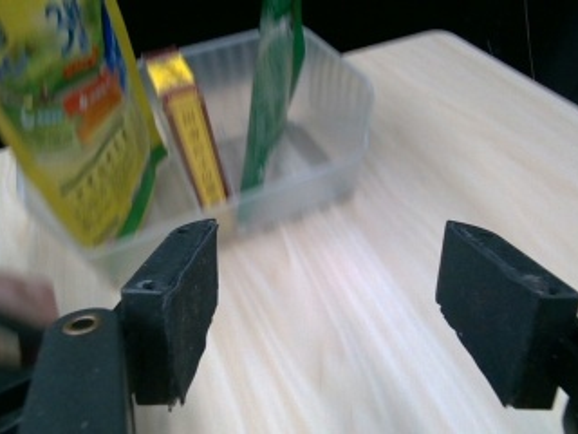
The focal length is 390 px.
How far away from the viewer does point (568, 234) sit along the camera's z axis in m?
0.297

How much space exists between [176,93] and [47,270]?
18.2 cm

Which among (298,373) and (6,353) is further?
(298,373)

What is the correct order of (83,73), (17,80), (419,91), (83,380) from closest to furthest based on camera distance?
1. (83,380)
2. (17,80)
3. (83,73)
4. (419,91)

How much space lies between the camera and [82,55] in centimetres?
22.6

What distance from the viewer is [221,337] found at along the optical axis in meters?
0.259

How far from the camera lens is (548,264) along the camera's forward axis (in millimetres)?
280

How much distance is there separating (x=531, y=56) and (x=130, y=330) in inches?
60.05

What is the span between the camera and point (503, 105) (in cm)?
41.1

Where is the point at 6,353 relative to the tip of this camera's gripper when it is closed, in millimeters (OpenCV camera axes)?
(-128, 51, 51)

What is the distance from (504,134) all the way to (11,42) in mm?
393

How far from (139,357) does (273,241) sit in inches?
9.46

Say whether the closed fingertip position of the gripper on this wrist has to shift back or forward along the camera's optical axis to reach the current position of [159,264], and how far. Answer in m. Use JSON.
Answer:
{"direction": "back", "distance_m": 0.036}

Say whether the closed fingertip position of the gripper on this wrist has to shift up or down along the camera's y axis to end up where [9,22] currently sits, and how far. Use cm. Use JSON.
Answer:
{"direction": "up", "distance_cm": 9.6}

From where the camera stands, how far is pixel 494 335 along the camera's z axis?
0.078 meters

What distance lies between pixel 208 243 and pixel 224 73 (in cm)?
30.1

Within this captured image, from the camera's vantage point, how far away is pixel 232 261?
11.75 inches

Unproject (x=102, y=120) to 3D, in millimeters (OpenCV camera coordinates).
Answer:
(-119, -62, 250)

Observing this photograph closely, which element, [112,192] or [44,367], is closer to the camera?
[44,367]

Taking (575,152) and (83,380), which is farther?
(575,152)

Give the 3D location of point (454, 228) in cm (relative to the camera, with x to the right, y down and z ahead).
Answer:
(3.9, 0.3, 9.3)

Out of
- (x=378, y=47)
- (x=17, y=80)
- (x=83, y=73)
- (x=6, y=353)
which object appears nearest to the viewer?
(x=6, y=353)

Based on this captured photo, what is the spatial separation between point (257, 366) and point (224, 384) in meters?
0.022

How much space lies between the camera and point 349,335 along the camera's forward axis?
0.832 ft

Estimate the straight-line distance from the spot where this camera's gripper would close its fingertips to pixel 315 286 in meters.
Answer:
0.173

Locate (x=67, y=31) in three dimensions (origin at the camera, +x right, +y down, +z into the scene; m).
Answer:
(-0.120, -0.101, 0.213)

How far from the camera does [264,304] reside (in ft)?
0.895
